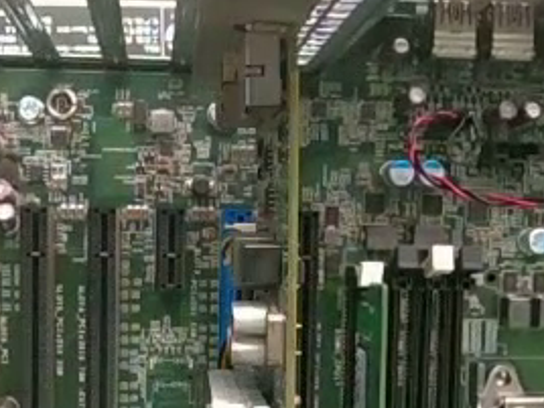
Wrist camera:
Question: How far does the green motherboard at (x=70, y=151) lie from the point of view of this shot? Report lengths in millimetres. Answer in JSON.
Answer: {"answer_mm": 246}

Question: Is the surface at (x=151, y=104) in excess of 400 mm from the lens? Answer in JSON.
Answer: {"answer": false}

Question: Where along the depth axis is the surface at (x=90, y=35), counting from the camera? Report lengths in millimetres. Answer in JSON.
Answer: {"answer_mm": 215}

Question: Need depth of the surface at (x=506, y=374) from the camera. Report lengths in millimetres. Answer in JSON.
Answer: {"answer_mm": 261}

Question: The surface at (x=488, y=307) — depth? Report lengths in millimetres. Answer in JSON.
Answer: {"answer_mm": 261}

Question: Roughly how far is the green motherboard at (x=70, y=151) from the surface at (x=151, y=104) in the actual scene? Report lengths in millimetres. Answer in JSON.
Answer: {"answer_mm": 29}

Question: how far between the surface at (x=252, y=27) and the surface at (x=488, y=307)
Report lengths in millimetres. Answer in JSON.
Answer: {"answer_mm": 153}

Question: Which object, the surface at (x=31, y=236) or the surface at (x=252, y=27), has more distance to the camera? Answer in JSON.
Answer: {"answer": "surface at (x=31, y=236)"}

